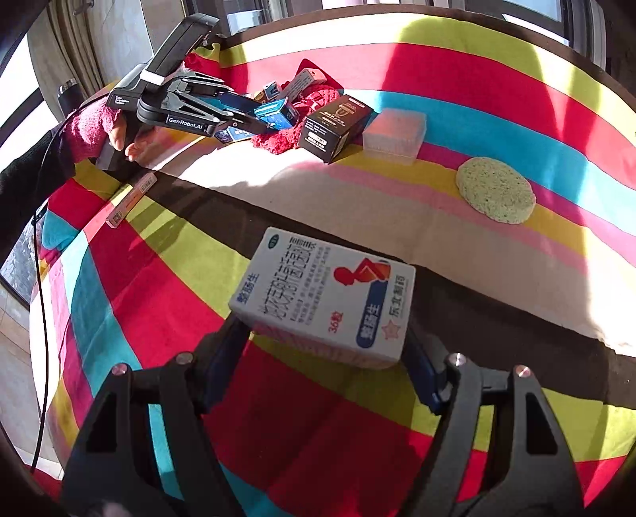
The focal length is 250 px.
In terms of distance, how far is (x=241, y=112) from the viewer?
235 millimetres

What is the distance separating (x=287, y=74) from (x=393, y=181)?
0.845 ft

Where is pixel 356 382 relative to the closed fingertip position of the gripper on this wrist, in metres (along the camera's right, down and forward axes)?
(0.015, 0.026, -0.027)

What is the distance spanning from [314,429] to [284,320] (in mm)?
57

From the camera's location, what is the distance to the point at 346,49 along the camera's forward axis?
22.9 centimetres

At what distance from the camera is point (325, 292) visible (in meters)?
0.092

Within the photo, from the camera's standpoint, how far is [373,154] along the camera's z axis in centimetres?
21.9

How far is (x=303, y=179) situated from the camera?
209mm

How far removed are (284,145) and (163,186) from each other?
16.1 cm

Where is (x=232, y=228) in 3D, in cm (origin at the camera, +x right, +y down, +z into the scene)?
(-6.9, -1.5, 18.1)

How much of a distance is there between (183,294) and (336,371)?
113 millimetres

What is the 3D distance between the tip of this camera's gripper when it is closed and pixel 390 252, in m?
0.056

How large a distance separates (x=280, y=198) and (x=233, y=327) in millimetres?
126

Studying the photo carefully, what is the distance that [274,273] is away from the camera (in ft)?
0.317

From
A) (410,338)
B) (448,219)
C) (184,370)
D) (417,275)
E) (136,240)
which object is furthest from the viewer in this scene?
(136,240)

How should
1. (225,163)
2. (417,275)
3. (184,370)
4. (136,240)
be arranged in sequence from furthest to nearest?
(225,163) → (136,240) → (417,275) → (184,370)

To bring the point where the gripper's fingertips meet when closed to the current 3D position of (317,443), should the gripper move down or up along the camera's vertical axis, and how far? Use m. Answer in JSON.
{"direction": "down", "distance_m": 0.051}

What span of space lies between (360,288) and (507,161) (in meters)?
0.241

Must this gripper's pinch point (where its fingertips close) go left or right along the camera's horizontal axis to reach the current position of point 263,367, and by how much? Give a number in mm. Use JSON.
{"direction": "left", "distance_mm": 31}

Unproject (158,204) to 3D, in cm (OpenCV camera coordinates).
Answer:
(-18.3, -4.9, 22.7)

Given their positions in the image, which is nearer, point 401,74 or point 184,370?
point 184,370

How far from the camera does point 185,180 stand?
0.816 ft

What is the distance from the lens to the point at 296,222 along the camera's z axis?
17.5 cm

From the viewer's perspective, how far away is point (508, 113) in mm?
170

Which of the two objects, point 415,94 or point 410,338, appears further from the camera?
point 415,94

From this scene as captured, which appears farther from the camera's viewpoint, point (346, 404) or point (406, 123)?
point (406, 123)

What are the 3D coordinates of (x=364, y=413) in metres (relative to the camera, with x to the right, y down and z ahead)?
(0.019, 0.075, 0.091)
